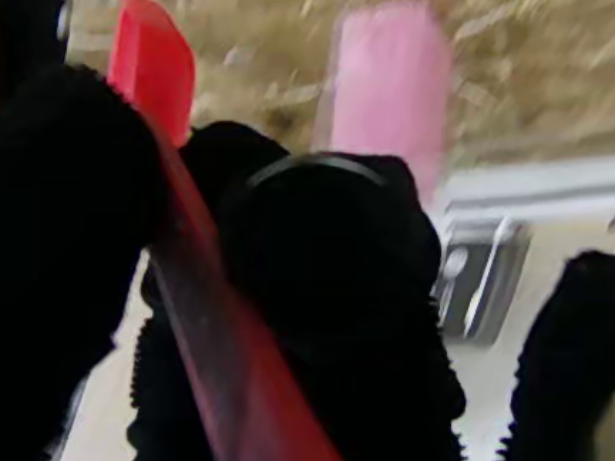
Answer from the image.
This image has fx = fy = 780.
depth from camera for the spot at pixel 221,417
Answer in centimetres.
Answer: Around 7.4 cm.
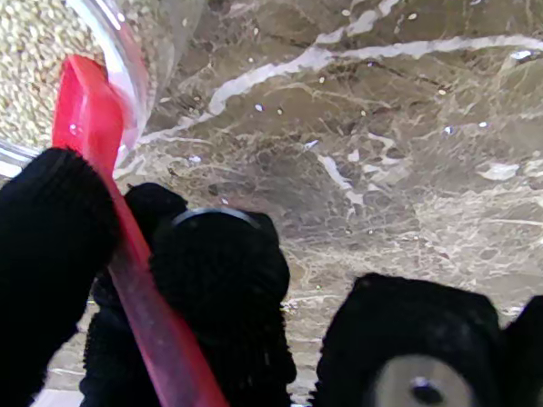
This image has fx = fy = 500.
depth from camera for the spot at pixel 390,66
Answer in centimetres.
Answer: Around 21.1 cm.
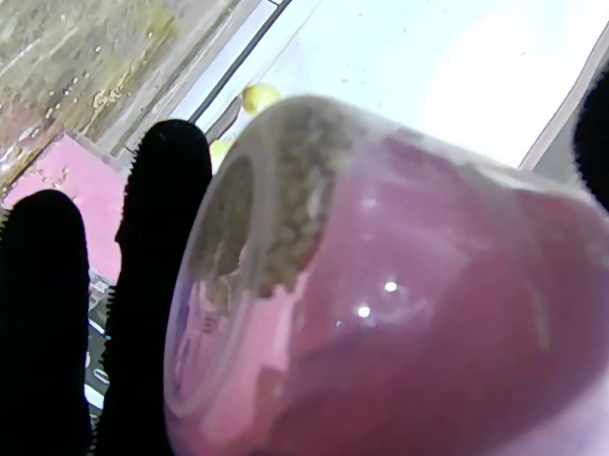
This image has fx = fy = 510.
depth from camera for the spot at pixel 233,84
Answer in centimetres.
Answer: Around 55.2 cm.
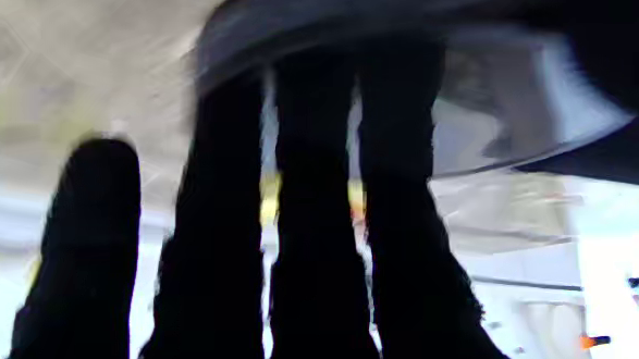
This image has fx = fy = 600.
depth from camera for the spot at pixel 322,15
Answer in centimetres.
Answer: Around 8.0 cm.
